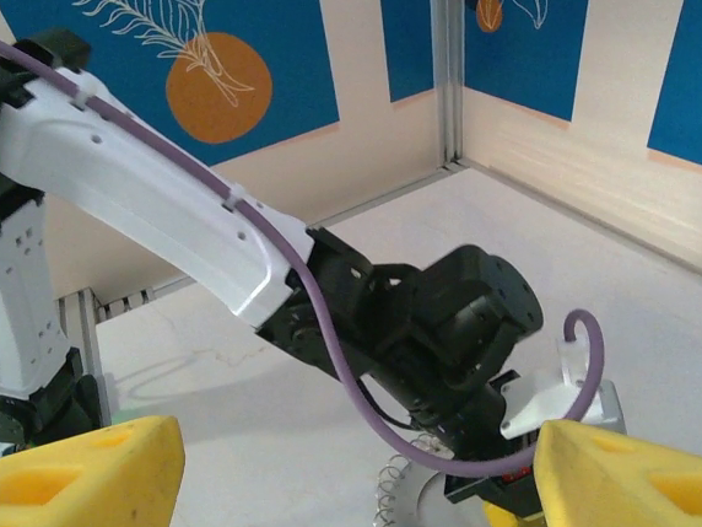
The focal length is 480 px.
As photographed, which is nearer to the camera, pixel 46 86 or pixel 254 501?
pixel 46 86

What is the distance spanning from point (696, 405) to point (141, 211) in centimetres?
53.6

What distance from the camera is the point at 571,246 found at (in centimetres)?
70.2

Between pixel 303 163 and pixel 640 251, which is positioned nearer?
pixel 640 251

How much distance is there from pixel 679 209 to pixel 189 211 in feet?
2.106

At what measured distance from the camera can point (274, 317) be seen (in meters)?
0.304

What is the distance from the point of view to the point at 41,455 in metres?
0.074

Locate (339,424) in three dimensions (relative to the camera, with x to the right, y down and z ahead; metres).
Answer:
(-0.013, 0.174, 0.519)

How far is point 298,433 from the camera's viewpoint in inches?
20.32

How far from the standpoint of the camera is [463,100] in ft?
3.059

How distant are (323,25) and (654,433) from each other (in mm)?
708

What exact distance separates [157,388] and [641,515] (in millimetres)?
614

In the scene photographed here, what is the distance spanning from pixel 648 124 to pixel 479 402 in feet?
1.645

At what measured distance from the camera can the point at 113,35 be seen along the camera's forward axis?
0.635 metres

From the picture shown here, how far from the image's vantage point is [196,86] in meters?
0.718

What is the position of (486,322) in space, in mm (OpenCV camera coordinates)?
(82, 36, 293)

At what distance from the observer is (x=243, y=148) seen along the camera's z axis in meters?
0.799

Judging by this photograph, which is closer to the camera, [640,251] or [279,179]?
[640,251]

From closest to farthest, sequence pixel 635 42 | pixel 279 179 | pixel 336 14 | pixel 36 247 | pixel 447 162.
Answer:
pixel 36 247
pixel 635 42
pixel 336 14
pixel 279 179
pixel 447 162

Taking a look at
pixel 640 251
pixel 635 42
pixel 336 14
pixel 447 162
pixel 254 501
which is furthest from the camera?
pixel 447 162

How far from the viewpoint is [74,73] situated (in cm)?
28.1

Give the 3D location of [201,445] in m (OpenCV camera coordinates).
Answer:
(-0.162, 0.198, 0.521)

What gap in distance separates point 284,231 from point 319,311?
6.0cm
